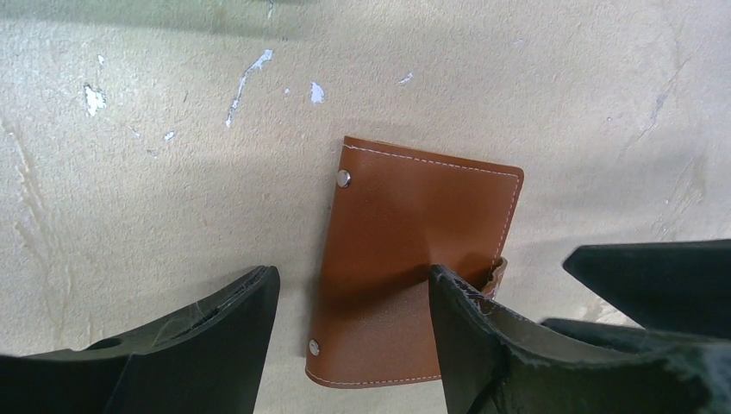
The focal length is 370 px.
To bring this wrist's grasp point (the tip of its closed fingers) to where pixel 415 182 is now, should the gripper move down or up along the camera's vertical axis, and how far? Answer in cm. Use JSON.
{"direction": "up", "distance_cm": 3.6}

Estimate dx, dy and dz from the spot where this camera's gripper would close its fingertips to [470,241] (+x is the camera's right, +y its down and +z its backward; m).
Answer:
(0.051, -0.011, -0.014)

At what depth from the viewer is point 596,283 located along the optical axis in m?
0.147

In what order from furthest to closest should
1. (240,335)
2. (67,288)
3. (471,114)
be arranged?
(471,114)
(67,288)
(240,335)

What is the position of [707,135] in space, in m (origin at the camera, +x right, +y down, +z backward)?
(0.202, -0.045, -0.220)

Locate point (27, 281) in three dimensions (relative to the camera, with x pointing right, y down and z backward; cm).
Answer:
(-11.6, 2.4, -12.4)

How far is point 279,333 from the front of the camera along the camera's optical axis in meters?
0.162

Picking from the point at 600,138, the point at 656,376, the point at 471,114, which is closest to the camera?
the point at 656,376

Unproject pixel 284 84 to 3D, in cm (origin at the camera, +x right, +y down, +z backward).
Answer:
(-3.1, -4.5, -13.3)

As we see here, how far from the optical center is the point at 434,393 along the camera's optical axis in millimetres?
207

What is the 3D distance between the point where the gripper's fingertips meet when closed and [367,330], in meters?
0.029

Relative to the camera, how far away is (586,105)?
0.598 feet

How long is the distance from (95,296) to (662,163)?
28.8 cm

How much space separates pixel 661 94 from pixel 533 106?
8.6 centimetres

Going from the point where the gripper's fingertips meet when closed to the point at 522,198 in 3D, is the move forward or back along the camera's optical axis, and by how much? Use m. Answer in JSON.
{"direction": "forward", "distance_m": 0.038}

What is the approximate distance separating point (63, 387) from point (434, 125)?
142mm

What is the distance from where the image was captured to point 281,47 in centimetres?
12.9

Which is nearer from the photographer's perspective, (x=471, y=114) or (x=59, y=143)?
(x=59, y=143)

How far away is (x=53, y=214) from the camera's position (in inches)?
4.75

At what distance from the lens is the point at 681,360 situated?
0.113ft

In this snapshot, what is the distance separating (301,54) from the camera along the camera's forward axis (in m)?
0.132

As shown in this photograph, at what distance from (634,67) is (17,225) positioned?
0.878 ft

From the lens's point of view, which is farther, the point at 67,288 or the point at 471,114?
the point at 471,114

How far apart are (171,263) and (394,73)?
112mm

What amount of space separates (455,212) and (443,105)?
0.149ft

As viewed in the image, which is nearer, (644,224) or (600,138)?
(600,138)

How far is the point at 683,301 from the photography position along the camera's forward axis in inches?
5.16
